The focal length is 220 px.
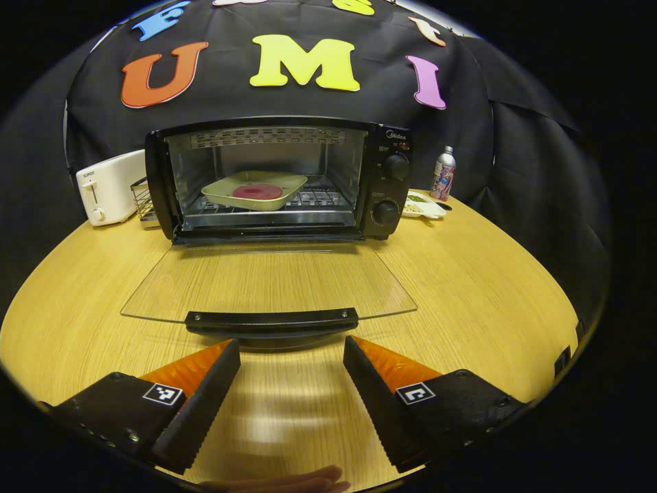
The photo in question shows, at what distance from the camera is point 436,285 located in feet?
0.832

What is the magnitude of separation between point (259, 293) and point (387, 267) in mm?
162

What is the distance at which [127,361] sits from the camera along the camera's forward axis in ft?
0.350

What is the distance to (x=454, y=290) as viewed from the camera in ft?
0.808

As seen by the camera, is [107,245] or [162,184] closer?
[162,184]

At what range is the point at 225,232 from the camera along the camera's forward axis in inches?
10.50

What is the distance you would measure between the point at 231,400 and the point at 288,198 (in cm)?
28.4

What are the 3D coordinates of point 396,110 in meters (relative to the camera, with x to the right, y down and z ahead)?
(0.241, -0.490, 0.554)

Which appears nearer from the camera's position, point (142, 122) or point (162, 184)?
point (162, 184)

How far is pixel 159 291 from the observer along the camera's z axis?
7.59 inches

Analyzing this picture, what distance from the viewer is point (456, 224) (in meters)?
0.425

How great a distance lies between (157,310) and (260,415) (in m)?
0.162

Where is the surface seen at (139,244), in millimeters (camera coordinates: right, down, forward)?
(-309, -7, 262)

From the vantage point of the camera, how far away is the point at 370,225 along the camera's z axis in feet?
0.974

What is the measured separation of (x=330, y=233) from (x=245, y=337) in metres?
0.191

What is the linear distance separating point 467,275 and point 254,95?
670mm

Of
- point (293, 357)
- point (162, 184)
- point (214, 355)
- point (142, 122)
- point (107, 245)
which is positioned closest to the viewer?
point (214, 355)

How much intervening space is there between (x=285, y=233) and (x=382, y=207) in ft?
0.442

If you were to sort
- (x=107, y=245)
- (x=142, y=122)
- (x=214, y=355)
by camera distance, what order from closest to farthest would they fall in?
(x=214, y=355) → (x=107, y=245) → (x=142, y=122)

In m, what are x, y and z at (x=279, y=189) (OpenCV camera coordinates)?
(-0.075, -0.103, 0.329)

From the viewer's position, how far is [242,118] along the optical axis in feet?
0.603

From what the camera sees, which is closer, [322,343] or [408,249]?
[322,343]

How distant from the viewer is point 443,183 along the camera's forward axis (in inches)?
20.40
